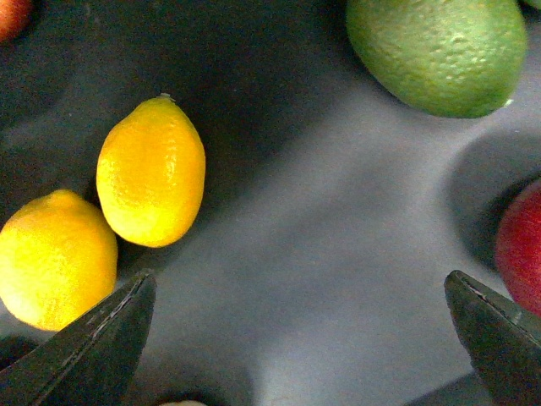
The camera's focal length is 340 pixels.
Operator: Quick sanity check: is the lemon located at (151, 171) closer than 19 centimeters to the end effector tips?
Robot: yes
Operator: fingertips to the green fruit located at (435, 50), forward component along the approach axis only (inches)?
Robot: about 3.1 inches
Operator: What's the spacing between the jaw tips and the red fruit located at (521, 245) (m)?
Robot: about 0.127 meters
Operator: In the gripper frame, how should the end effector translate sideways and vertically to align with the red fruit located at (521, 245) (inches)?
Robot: 4.4 inches right; 1.0 inches down
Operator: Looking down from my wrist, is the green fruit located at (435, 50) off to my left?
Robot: no
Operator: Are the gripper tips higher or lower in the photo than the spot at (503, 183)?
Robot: lower
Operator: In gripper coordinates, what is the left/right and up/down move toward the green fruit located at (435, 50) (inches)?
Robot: 2.4 inches right; 2.2 inches up
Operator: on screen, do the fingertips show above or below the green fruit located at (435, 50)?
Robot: below
